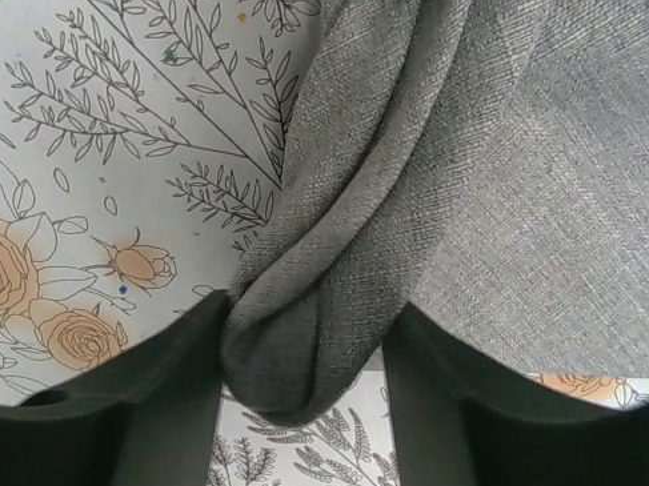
Estimate the camera's range to the surface at (5, 52). Answer in a sentence. I'd say 13.4 cm.
Estimate the camera's range to the surface at (185, 73). Answer in a sentence. I'd say 13.8 cm.
Estimate the camera's range to the surface at (423, 236). Answer in a sentence. I'd say 12.5 cm.
Estimate the camera's range to the surface at (52, 101). Answer in a sentence. I'd say 14.0 cm.
Estimate the camera's range to the surface at (83, 101). Answer in a sentence. I'd say 14.1 cm.
Estimate the camera's range to the surface at (557, 36). Answer in a sentence. I'd say 13.1 cm.
Tell me the distance from the viewpoint to the surface at (228, 362). Tell me briefly. Approximately 13.9 cm.
If I drew a straight line from the surface at (228, 362) to the surface at (83, 101), how long would it be? Tell me briefly. Around 8.2 cm, point to point.
